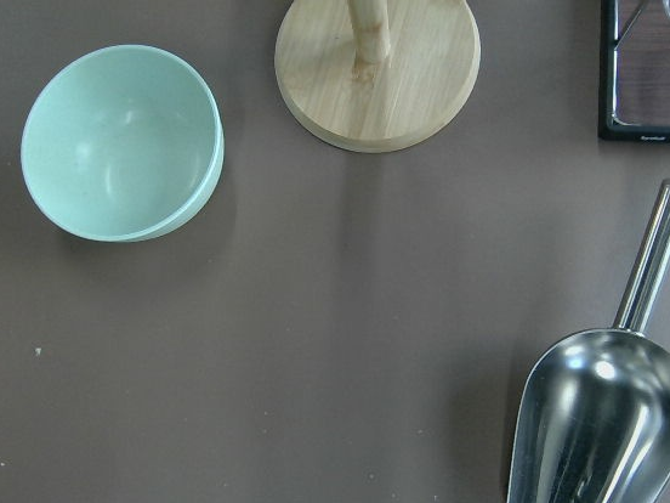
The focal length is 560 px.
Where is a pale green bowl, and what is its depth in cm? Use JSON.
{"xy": [120, 140], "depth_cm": 41.0}
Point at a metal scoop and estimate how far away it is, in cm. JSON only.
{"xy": [600, 442], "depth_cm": 34.2}
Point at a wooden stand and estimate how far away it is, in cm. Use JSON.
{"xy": [378, 67], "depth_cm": 40.5}
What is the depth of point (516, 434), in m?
0.339
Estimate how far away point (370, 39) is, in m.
0.381
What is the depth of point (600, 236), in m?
0.381
